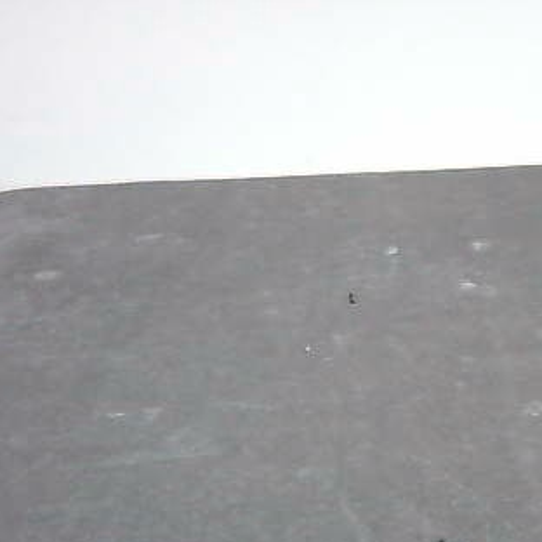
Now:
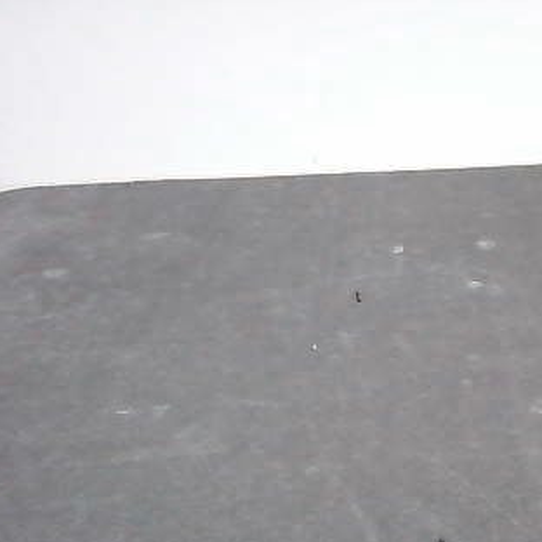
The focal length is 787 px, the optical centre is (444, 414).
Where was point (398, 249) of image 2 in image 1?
[392, 250]
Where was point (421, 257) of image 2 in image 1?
[415, 259]
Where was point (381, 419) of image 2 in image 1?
[374, 421]
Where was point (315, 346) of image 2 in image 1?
[308, 348]
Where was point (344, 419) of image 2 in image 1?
[337, 422]
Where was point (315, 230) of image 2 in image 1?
[309, 231]
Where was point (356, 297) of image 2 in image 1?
[350, 299]
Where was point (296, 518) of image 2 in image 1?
[288, 522]
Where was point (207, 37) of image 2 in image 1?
[200, 38]
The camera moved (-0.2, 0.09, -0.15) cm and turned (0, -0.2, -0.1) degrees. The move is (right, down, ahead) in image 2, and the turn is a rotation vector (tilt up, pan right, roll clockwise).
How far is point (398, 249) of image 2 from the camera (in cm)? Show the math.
In image 1: (392, 250)
Lens distortion: small
With the camera's turn undone = (392, 250) rotated by (0, 0.2, 0.1) degrees = (395, 250)
Shift in x = 395 − 398 = -3 px, too small to triangulate
Estimated depth ≈ 56.5 cm
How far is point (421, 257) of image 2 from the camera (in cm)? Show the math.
In image 1: (415, 259)
Lens distortion: small
With the camera's turn undone = (415, 259) rotated by (0, 0.2, 0.1) degrees = (418, 259)
Shift in x = 418 − 421 = -3 px, too small to triangulate
Estimated depth ≈ 54.8 cm
